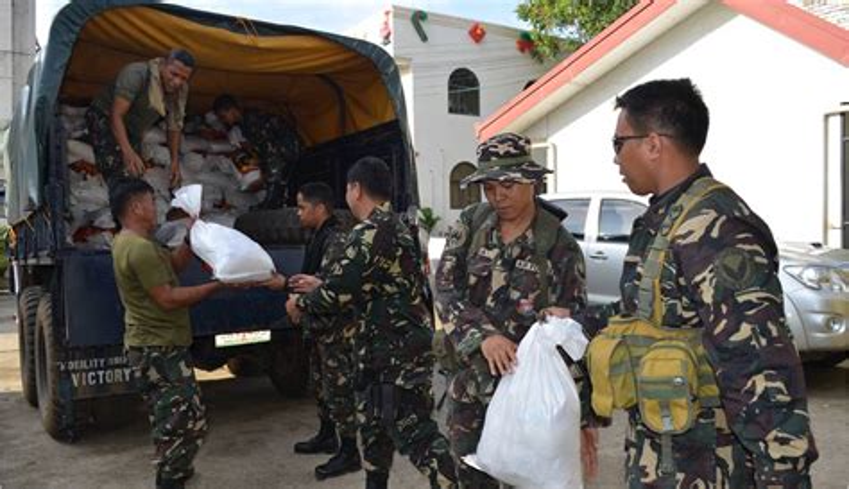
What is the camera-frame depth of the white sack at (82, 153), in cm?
493.8
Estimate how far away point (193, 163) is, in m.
5.613
